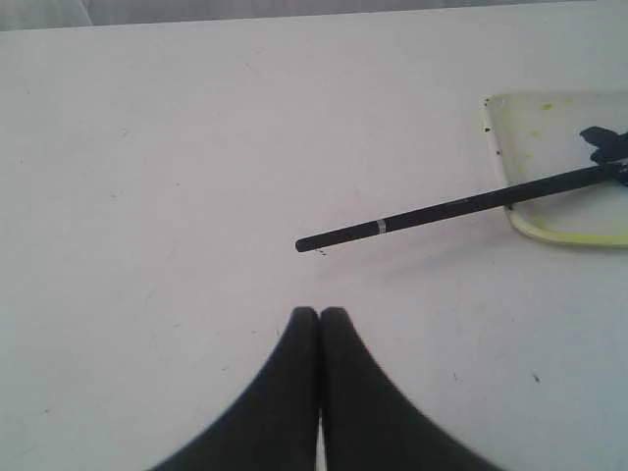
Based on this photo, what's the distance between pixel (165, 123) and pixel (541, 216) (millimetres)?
344 mm
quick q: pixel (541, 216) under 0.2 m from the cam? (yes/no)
no
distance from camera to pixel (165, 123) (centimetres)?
47.5 cm
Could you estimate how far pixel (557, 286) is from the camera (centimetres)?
28.9 cm
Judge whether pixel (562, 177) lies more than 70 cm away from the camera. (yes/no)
no
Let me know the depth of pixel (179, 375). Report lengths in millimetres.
261 mm
